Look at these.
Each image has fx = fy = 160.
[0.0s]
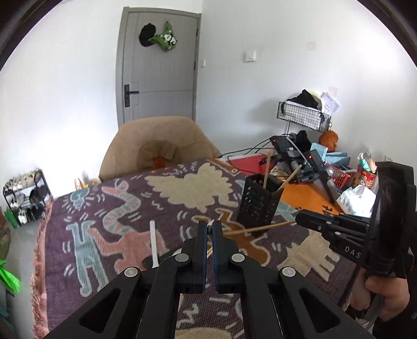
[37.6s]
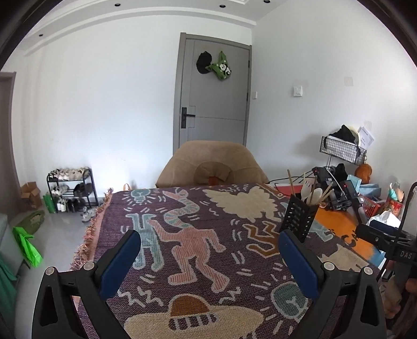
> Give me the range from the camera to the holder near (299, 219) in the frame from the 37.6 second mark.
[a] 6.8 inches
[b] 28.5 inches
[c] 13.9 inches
[c]
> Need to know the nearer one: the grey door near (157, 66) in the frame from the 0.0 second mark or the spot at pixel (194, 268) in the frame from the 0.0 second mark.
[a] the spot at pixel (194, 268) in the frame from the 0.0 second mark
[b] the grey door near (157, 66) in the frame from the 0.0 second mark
[a]
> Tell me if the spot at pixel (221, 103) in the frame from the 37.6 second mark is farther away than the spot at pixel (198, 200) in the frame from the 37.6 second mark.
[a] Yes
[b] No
[a]
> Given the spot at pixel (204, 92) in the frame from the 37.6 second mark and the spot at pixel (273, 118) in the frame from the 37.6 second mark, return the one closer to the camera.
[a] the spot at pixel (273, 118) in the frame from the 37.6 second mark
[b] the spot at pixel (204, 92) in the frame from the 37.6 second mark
[a]
